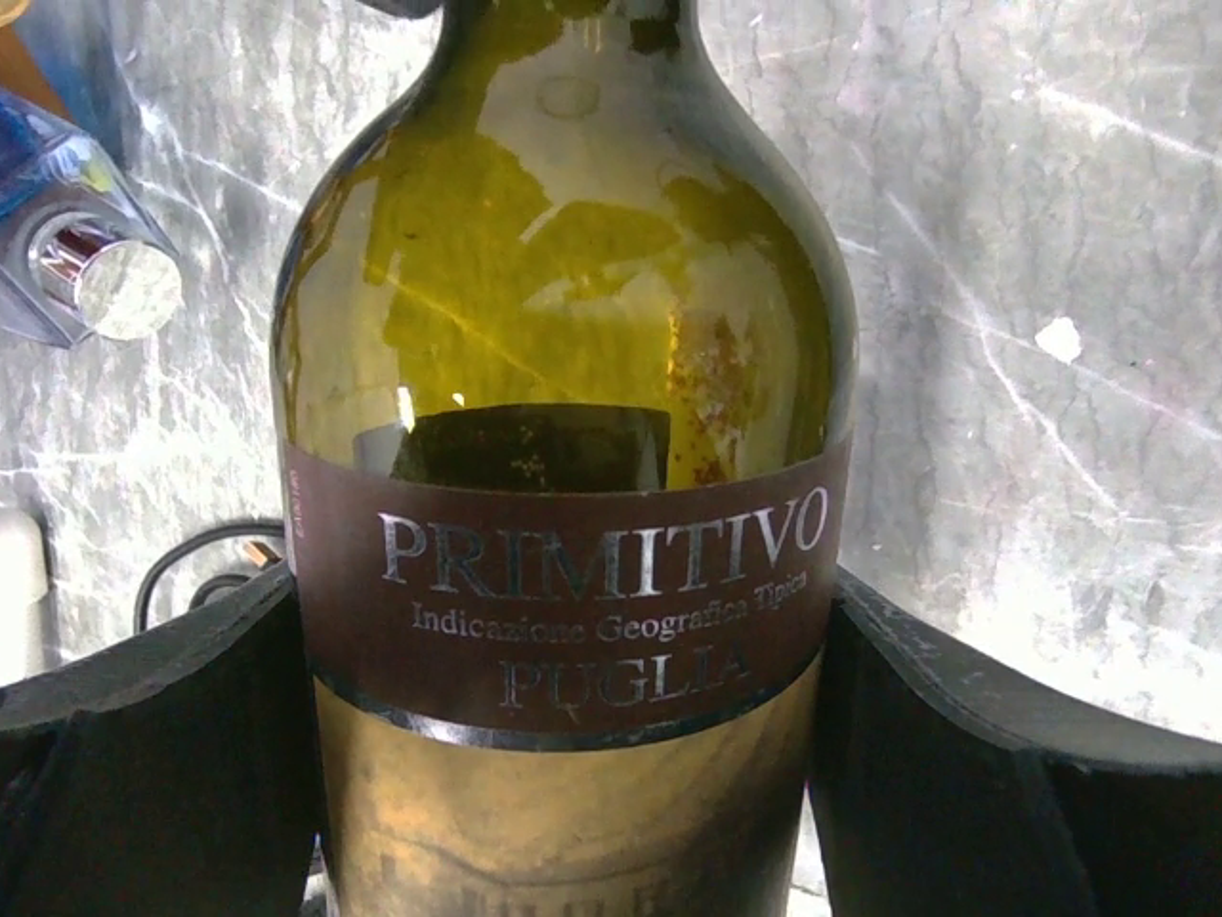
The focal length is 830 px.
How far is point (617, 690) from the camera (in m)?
0.08
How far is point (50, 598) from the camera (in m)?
0.44
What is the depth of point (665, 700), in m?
0.09
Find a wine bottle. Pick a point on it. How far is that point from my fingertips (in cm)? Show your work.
Where the fingertips would meet: at (579, 560), depth ~ 14.9 cm
Wine bottle: at (566, 319), depth ~ 7.7 cm
Forward = object depth - fingertip depth = 7.7 - 14.9 = -7.2 cm
Right of the fingertips ~ 0.2 cm
Down from the fingertips ~ -3.1 cm
Straight-line distance = sqrt(forward**2 + right**2 + down**2) = sqrt((-7.2)**2 + 0.2**2 + (-3.1)**2) = 7.8 cm
